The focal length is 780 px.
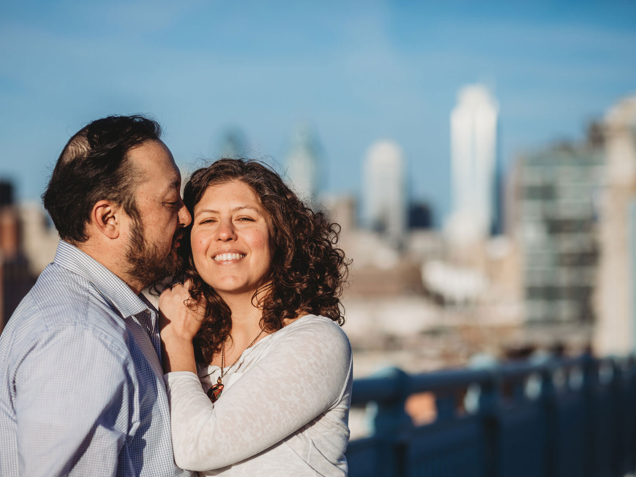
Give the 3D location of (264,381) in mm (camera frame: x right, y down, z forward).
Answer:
(-166, 448, 2426)

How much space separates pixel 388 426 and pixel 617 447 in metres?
6.51

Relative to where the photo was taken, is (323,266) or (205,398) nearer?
(205,398)

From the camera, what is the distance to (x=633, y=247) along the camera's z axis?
16059mm

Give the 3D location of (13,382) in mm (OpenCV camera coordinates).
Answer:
(-795, 377, 2024)

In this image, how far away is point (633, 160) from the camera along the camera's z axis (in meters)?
22.1

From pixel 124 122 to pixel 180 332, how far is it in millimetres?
756

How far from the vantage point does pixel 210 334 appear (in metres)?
2.86

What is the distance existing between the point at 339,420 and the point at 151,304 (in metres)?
0.77

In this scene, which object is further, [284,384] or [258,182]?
[258,182]

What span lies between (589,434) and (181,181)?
689cm

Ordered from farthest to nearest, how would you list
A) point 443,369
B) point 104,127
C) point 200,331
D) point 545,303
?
point 545,303, point 443,369, point 200,331, point 104,127

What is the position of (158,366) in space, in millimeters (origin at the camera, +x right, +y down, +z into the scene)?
(-517, 415, 2510)

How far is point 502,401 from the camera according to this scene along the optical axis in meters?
5.71

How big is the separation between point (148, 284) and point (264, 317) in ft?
1.64

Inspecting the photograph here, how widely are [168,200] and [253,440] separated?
79 cm

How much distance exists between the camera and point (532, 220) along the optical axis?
258 feet

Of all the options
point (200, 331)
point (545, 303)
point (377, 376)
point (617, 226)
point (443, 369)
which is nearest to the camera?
point (200, 331)

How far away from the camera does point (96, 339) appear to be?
6.70 ft

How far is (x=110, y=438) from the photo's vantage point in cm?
201

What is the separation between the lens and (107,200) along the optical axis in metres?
2.29

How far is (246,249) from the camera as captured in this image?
285cm

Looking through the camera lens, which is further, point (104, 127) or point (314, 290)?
point (314, 290)
